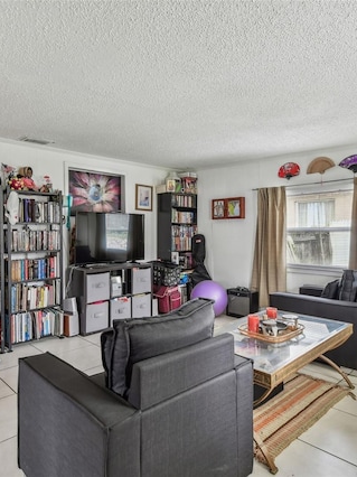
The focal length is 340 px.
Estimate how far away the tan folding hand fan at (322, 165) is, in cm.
430.5
